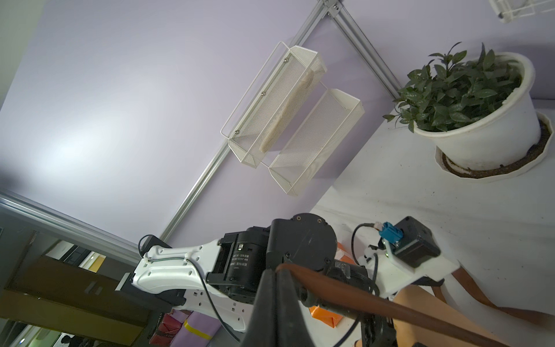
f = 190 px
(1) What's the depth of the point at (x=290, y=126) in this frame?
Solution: roughly 67.0 cm
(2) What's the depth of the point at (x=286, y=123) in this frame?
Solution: roughly 53.8 cm
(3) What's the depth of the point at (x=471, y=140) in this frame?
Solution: roughly 33.0 cm
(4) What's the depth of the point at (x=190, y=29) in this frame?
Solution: roughly 54.0 cm
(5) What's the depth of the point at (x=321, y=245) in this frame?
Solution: roughly 19.3 cm
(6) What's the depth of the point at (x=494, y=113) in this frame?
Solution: roughly 29.0 cm
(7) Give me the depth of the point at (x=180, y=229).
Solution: roughly 72.6 cm
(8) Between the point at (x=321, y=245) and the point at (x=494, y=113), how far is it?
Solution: roughly 33.4 cm
